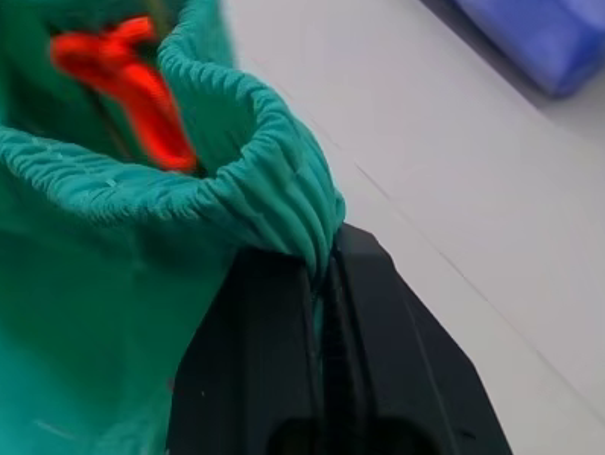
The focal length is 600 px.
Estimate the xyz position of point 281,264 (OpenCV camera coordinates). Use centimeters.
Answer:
(-0.3, 0.4, 7.4)

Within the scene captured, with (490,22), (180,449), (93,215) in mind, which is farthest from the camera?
(490,22)

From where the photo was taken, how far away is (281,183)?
0.074m

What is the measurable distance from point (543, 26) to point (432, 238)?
0.226 m

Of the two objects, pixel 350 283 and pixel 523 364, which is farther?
pixel 523 364

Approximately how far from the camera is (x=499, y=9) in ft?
1.489

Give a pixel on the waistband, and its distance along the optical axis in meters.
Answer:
[216,181], 0.072 meters

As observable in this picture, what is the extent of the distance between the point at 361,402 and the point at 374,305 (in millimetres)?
12

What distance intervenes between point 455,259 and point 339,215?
0.796 feet

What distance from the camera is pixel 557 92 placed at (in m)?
0.455

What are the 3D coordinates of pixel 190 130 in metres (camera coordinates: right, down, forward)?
(-0.018, -0.015, 0.093)

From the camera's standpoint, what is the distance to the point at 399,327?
0.235 ft

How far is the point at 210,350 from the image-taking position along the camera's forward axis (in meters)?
0.067

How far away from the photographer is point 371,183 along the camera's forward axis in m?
0.320

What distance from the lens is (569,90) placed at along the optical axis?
0.460 meters

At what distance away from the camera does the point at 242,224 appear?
2.92 inches
